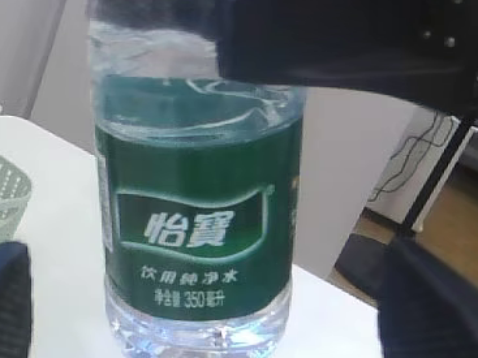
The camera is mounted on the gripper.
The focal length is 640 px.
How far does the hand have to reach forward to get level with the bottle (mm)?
about 54 millimetres
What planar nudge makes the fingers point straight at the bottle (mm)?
2 millimetres to the left and 3 millimetres up
